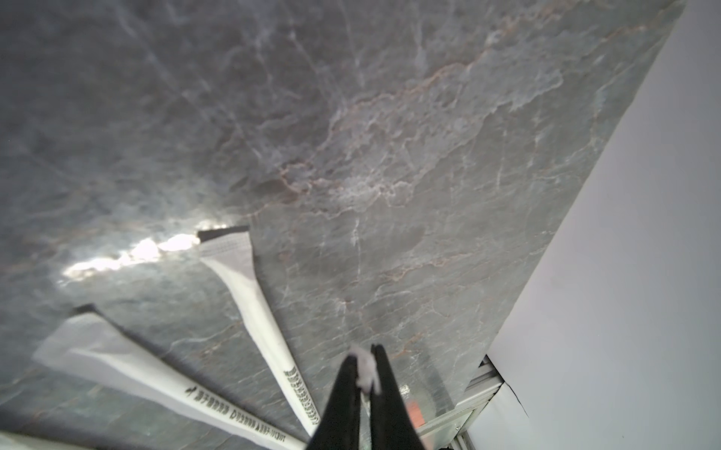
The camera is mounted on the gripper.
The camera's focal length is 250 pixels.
Operator: If I'm looking through this camera, how far away is the spot at pixel (97, 274) in metres? Leave out the unit.
Robot: 0.068
Operator: Tell me the distance between the spot at pixel (329, 165) and the spot at pixel (378, 198). Use metres. Leave out the unit.
Robot: 0.021
Operator: Compare the depth of the spot at pixel (372, 393) and the spot at pixel (500, 387); which is closer to the camera?
Robot: spot at pixel (372, 393)
Operator: In this picture, how far from the camera is the spot at pixel (282, 377) in metres? Leave out the unit.
Robot: 0.127
Operator: What distance is there between the spot at pixel (97, 274) and the spot at pixel (282, 377) in metres? Leave out the unit.
Robot: 0.089
Operator: For this image, determine the depth of the spot at pixel (80, 321). Use metres. Leave out the unit.
Robot: 0.074
Operator: Is the separation between the spot at pixel (378, 198) and the camera under 0.054 m?
Robot: No
Operator: How far is the spot at pixel (329, 165) from where the picture was taken in metres? Leave out the unit.
Robot: 0.072
